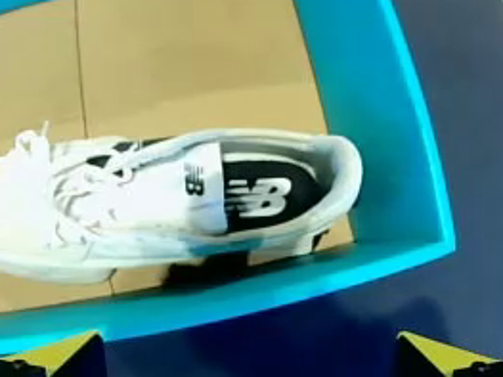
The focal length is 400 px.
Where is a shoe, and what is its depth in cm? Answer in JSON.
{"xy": [73, 211], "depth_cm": 23.3}
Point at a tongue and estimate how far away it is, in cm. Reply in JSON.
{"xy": [174, 192], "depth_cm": 22.7}
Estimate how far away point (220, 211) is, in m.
0.222
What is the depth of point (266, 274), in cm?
25.5
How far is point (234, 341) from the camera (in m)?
0.324
